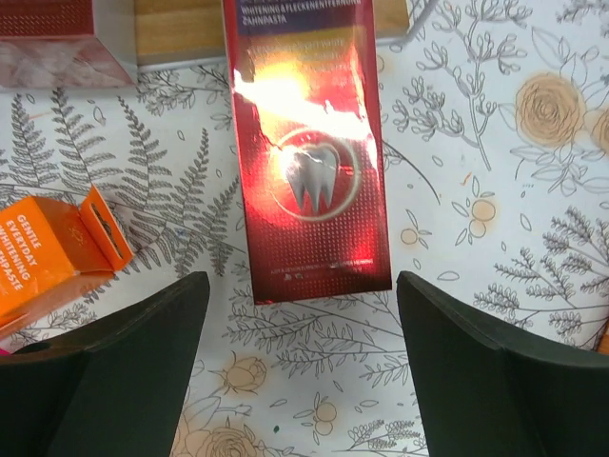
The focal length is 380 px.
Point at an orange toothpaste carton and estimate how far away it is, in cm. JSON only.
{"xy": [62, 249], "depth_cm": 14.5}
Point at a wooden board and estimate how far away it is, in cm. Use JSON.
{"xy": [178, 30], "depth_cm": 16.8}
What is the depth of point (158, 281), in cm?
17.9
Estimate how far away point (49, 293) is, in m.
0.148
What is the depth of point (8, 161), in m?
0.174
